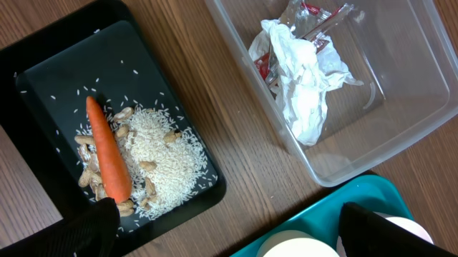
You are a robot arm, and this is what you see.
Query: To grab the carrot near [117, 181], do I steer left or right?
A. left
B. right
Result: A.
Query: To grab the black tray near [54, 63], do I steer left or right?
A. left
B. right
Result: A.
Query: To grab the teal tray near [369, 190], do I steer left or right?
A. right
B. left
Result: A.
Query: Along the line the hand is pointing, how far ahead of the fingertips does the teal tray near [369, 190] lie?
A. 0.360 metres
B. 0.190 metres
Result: B.
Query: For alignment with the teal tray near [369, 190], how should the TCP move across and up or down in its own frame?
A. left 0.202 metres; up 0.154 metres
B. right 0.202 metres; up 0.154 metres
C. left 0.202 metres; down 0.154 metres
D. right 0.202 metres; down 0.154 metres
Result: D.
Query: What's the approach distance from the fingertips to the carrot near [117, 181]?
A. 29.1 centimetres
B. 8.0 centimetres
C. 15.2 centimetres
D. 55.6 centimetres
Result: C.
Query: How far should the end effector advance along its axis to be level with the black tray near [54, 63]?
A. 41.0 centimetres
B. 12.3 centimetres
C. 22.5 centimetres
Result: C.
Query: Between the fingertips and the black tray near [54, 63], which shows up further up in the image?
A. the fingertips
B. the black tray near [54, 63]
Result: B.
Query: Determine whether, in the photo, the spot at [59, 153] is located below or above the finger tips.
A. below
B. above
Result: B.
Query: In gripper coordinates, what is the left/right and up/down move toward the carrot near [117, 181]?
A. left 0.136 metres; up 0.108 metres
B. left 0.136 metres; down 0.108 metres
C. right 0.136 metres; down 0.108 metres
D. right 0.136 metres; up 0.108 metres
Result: B.
